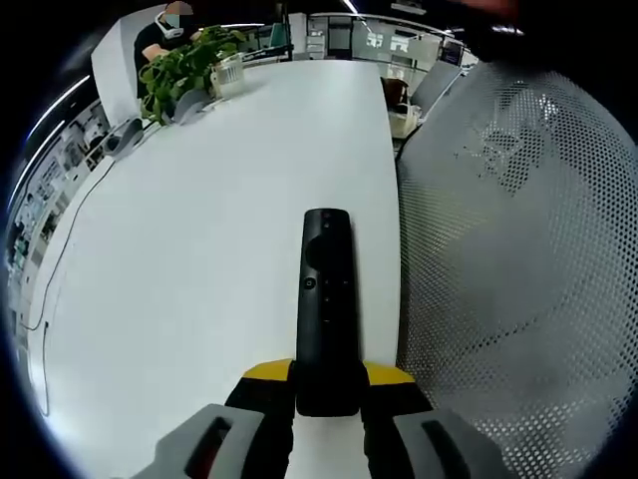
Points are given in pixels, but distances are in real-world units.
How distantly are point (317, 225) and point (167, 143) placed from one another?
436mm

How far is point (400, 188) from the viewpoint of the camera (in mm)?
215

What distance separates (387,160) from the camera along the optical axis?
0.227 m

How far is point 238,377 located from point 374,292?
11.0cm

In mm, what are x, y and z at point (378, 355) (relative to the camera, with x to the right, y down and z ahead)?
(31, 64, 122)

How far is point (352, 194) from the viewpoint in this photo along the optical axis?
0.194 meters

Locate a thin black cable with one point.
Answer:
(62, 251)

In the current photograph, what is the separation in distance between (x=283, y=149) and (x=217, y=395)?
0.879 feet

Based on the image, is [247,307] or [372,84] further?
[372,84]

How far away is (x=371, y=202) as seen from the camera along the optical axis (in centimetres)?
18.9

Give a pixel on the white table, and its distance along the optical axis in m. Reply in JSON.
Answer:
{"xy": [199, 249], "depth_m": 0.163}

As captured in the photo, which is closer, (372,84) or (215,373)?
(215,373)

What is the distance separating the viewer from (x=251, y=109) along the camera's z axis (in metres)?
0.342

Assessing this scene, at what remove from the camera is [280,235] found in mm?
169

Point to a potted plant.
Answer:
(185, 70)

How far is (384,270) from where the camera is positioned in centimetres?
15.3

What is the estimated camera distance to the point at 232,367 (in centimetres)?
11.6

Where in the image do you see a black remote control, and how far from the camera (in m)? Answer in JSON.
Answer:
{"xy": [327, 300], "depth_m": 0.118}

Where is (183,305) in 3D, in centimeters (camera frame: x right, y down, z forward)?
(-11.6, 4.0, 13.6)

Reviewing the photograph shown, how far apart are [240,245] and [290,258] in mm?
46

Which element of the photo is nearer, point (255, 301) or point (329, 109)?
point (255, 301)
